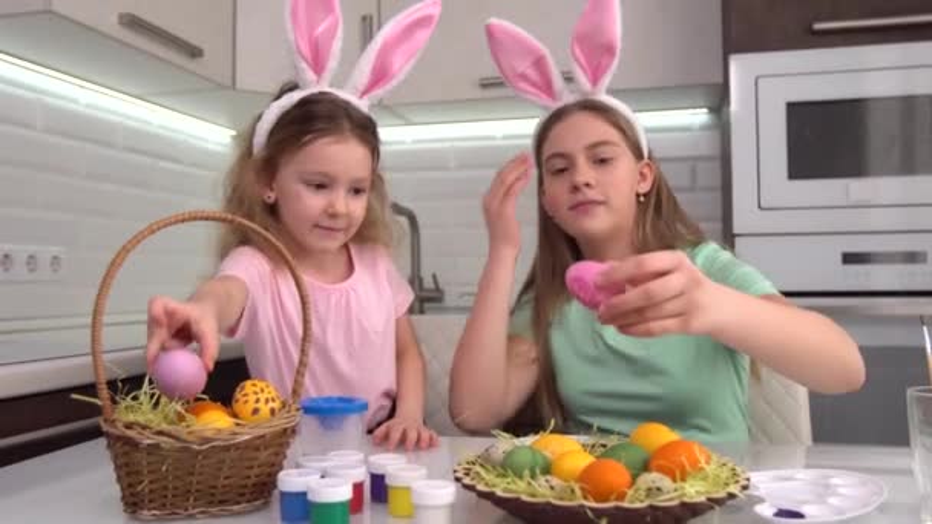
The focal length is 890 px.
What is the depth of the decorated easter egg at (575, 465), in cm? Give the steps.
Endpoints: (552, 459), (595, 459)
True span ≈ 3.4 cm
Span in pixels = 595 - 552 = 43 px
Depth = focal length · true span / span in pixels = 890 · 3.4 / 43 = 70.4 cm
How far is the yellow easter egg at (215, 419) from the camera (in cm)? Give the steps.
Endpoints: (194, 417), (236, 421)
True span ≈ 3.6 cm
Span in pixels = √((236 - 194)² + (421 - 417)²) = 42 px
Depth = focal length · true span / span in pixels = 890 · 3.6 / 42 = 76.3 cm
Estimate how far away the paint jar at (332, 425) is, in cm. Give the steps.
Endpoints: (298, 429), (365, 429)
True span ≈ 6.9 cm
Span in pixels = 365 - 298 = 67 px
Depth = focal length · true span / span in pixels = 890 · 6.9 / 67 = 91.7 cm
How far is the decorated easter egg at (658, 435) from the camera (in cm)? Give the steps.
Endpoints: (629, 436), (681, 438)
True span ≈ 4.3 cm
Span in pixels = √((681 - 629)² + (438 - 436)²) = 52 px
Depth = focal length · true span / span in pixels = 890 · 4.3 / 52 = 73.6 cm
